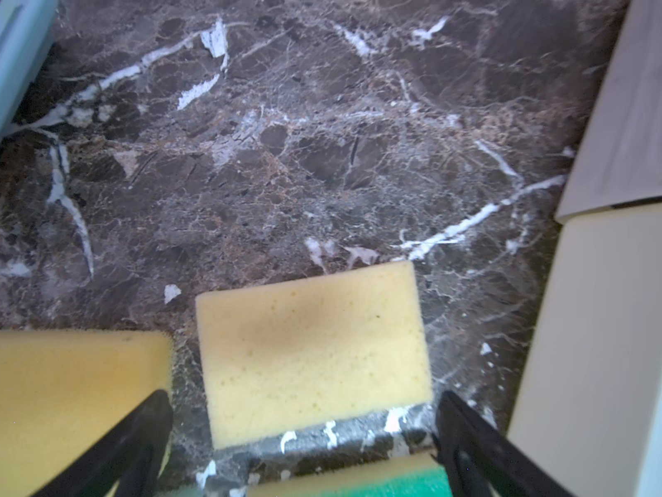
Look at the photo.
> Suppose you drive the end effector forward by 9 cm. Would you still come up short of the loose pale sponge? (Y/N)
N.
